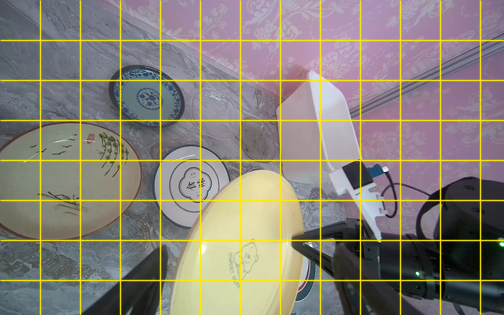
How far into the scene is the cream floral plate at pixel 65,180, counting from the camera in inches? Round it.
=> 11
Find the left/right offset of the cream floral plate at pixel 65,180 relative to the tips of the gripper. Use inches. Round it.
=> left: 12
